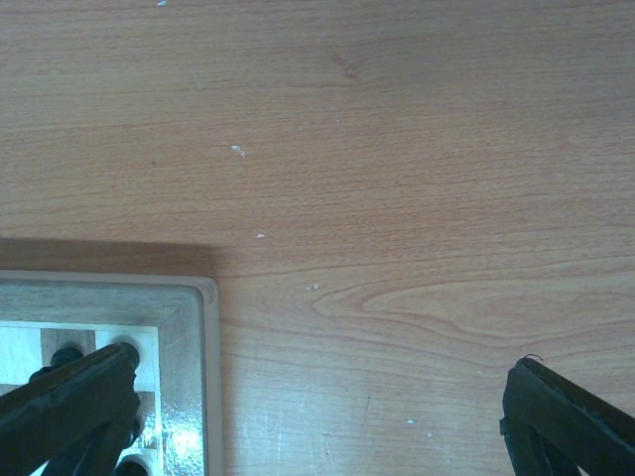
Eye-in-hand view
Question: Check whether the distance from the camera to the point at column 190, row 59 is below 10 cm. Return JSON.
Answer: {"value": false}

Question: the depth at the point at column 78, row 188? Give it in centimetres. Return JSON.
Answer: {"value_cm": 21.2}

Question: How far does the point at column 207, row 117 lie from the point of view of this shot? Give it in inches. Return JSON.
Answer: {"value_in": 7.9}

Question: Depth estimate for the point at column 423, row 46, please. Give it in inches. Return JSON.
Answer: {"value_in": 7.4}

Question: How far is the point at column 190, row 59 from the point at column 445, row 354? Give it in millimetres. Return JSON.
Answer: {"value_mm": 203}

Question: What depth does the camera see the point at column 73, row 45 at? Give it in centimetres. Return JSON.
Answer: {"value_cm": 20.4}

